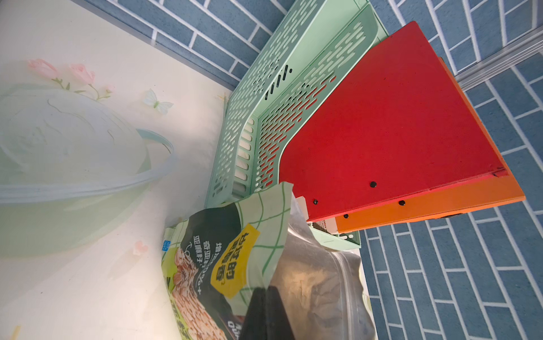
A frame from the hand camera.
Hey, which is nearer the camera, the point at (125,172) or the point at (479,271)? the point at (125,172)
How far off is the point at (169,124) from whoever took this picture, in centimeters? roughly 32.4 centimetres
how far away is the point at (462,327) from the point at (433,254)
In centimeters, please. roughly 14.4 centimetres
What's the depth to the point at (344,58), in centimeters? roughly 27.1 centimetres
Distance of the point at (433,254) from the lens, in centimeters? roughly 47.9 centimetres
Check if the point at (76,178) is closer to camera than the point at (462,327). yes
